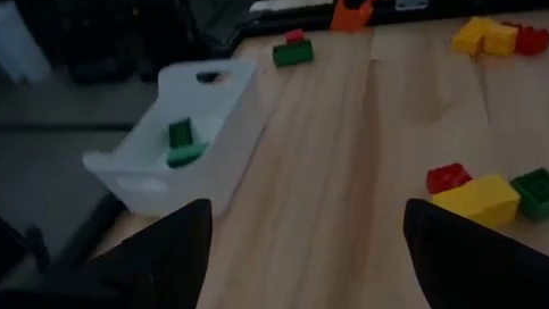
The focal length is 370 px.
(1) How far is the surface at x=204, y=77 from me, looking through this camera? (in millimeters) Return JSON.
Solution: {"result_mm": 509}
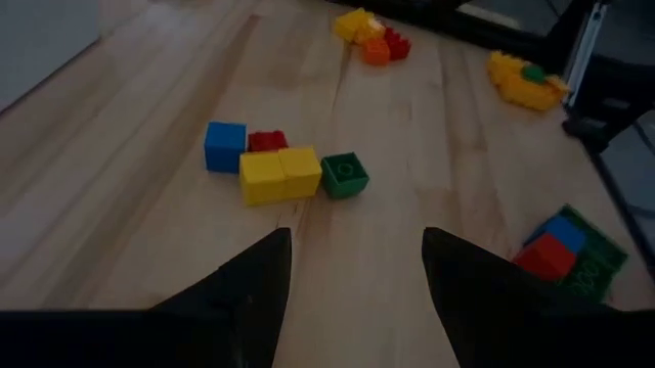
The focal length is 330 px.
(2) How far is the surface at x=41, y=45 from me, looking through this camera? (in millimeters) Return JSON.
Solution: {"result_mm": 284}
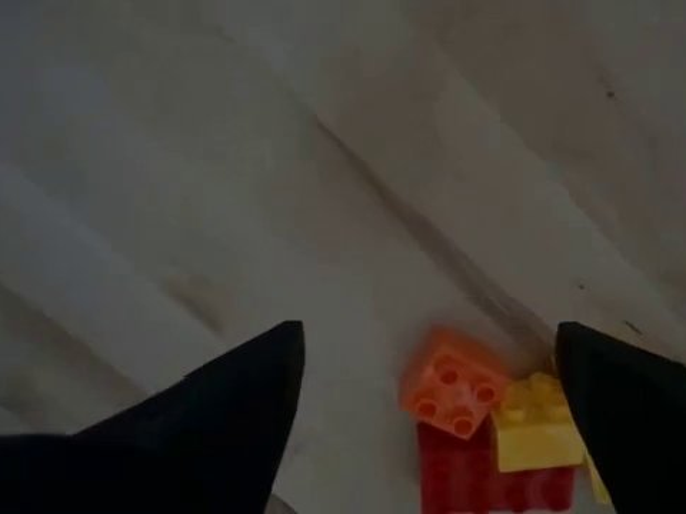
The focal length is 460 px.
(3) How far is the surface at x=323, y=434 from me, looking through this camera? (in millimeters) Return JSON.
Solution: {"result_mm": 208}
